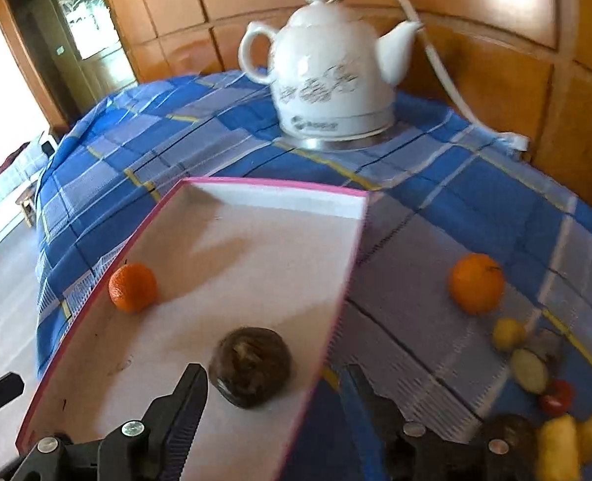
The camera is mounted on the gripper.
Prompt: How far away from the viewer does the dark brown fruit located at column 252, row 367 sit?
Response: 6.0 in

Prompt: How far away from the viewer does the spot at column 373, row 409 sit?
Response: 3.2 in

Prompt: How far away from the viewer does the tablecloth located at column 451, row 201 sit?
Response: 10.3 in

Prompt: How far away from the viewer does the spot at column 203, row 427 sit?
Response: 6.0 in

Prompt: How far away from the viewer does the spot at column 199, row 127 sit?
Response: 16.8 in

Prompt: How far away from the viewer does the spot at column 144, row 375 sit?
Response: 7.1 in

